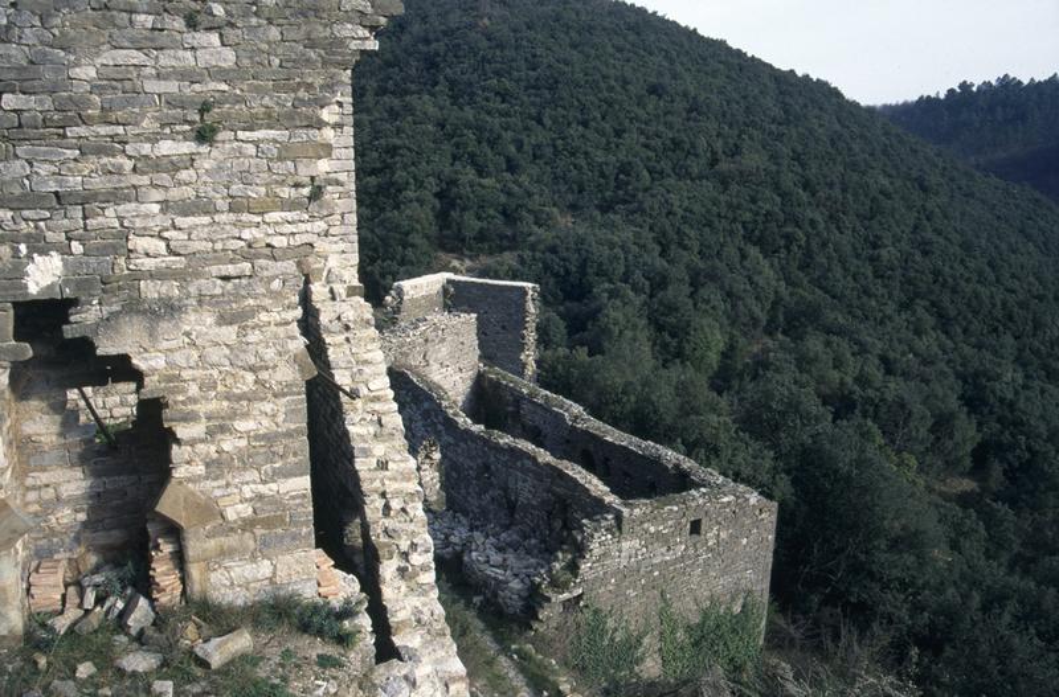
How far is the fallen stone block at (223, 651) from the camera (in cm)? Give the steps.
Edges: (197, 659), (252, 638)
Actual size: about 29.8 cm
Size in pixels = sqrt((252 - 197)^2 + (659 - 638)^2) = 59 px
Focal length: about 980 px
Distance = focal length * actual size / size in pixels = 980 * 29.8 / 59 = 495.0 cm
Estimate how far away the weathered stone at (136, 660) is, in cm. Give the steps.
Edges: (115, 662), (163, 661)
Actual size: about 23.6 cm
Size in pixels = sqrt((163 - 115)^2 + (662 - 661)^2) = 48 px
Distance = focal length * actual size / size in pixels = 980 * 23.6 / 48 = 481.8 cm
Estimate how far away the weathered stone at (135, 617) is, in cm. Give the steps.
Edges: (147, 598), (128, 634)
Actual size: about 21.5 cm
Size in pixels = sqrt((147 - 128)^2 + (634 - 598)^2) = 41 px
Distance = focal length * actual size / size in pixels = 980 * 21.5 / 41 = 513.9 cm
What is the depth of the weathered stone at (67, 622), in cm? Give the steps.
Edges: (51, 630), (83, 609)
Actual size: about 20.0 cm
Size in pixels = sqrt((83 - 51)^2 + (630 - 609)^2) = 38 px
Distance = focal length * actual size / size in pixels = 980 * 20.0 / 38 = 515.8 cm
